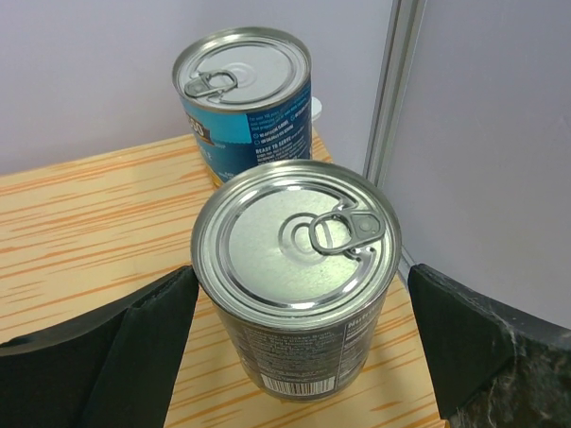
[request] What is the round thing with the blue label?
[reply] It is a sealed food can with a pull-tab lid.
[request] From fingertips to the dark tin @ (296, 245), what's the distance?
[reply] 0.011 metres
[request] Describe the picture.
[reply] Two dark gripper fingers are on either side of a sealed can with a ring pull, with a blue-labelled can behind it on a striped wood-look surface.
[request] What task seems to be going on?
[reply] Picking up or placing a can
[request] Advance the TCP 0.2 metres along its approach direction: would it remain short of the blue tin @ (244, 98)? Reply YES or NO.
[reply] NO
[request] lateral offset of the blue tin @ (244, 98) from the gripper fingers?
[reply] 0.037 metres to the left
